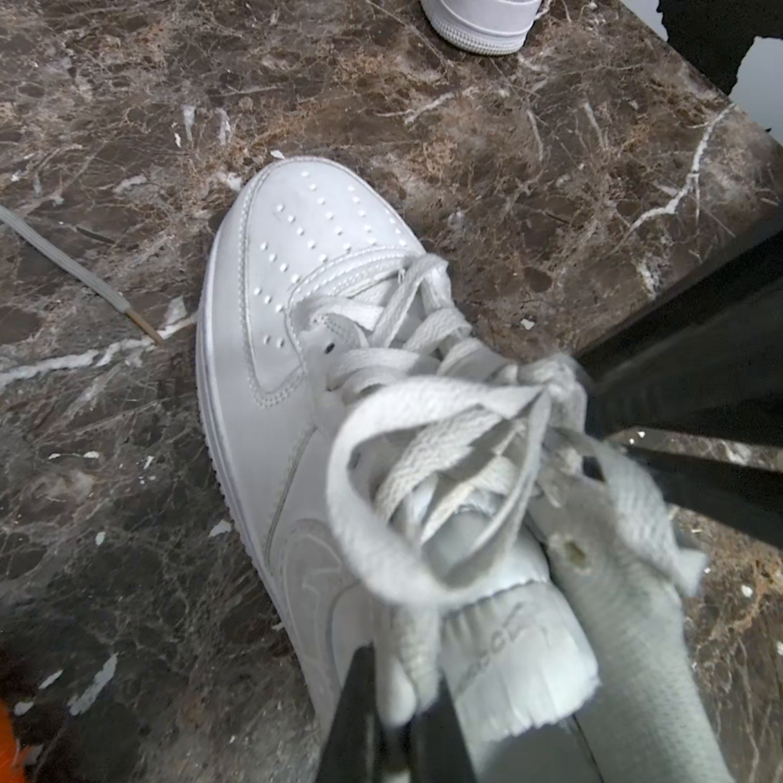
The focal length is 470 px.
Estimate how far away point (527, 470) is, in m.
0.10
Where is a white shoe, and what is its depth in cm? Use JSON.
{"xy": [486, 27], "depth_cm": 30.2}
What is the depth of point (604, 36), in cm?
37.3
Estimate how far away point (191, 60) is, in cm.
25.7
